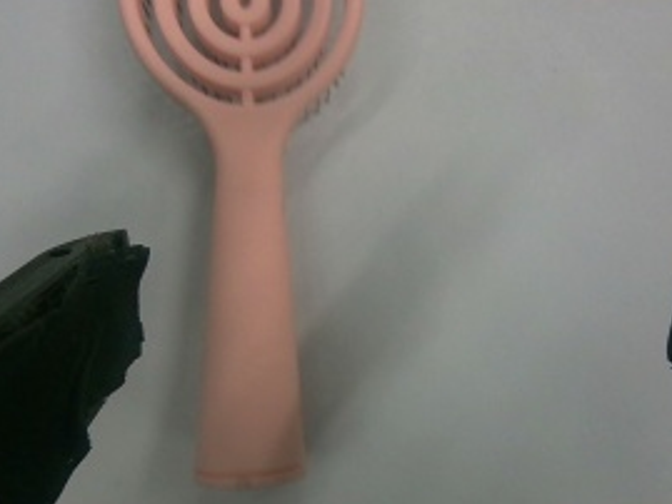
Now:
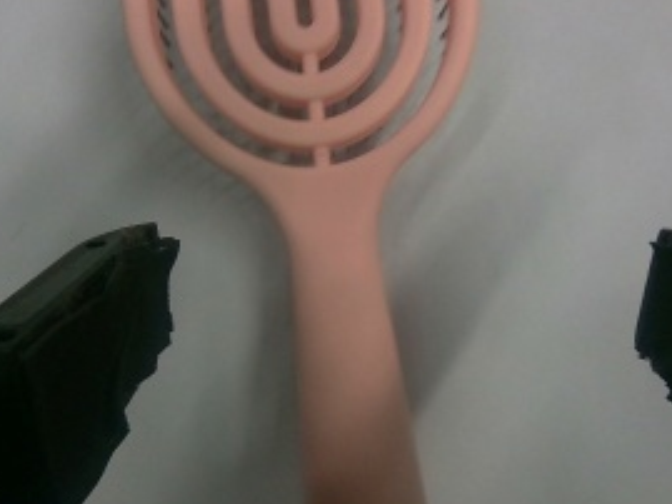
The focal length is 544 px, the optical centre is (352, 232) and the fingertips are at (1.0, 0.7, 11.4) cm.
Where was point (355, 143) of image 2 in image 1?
[274, 92]
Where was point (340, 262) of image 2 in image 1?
[251, 173]
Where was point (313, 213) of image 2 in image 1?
[236, 137]
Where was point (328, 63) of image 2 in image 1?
[258, 34]
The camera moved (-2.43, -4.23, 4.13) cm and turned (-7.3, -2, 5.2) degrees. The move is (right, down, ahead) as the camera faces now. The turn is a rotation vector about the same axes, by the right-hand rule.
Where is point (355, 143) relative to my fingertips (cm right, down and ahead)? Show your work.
Match in image 1: (274, 92)
Lens distortion: small
With the camera's turn undone = (274, 92) rotated by (7.3, 2, -5.2) degrees = (274, 23)
Parallax in y = 23 - 143 = -120 px
Pixels from centre = 23 - 232 = -209 px
Depth = (focal length · move down - pixels from centre · move ahead) / parallax = (544 · (-4.23) - (-209) · 4.13) / (-120) = (-2301.12 - (-863.17)) / (-120) = -1437.95 / (-120) = 12.0 cm
Right of the camera = (x - centre x) · depth / focal length = (355 - 352) · 12.0 / 544 = 0.1 cm
Down from the camera = (y - centre y) · depth / focal length = (143 - 232) · 12.0 / 544 = -2.0 cm
From the fingertips = (right, down, depth) - fingertips = (0.1, -2.0, 12.0) - (1.0, 0.7, 11.4) = (-0.9, -2.7, 0.6) cm
Between the fingers? no
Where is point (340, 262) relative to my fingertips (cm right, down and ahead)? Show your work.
Match in image 1: (251, 173)
Lens distortion: small
With the camera's turn undone = (251, 173) rotated by (7.3, 2, -5.2) degrees = (260, 111)
Parallax in y = 111 - 262 = -151 px
Pixels from centre = 111 - 232 = -121 px
Depth = (focal length · move down - pixels from centre · move ahead) / parallax = (544 · (-4.23) - (-121) · 4.13) / (-151) = (-2301.12 - (-499.73)) / (-151) = -1801.39 / (-151) = 11.9 cm
Right of the camera = (x - centre x) · depth / focal length = (340 - 352) · 11.9 / 544 = -0.3 cm
Down from the camera = (y - centre y) · depth / focal length = (262 - 232) · 11.9 / 544 = 0.7 cm
From the fingertips = (right, down, depth) - fingertips = (-0.3, 0.7, 11.9) - (1.0, 0.7, 11.4) = (-1.3, 0.0, 0.5) cm
Between the fingers? maybe
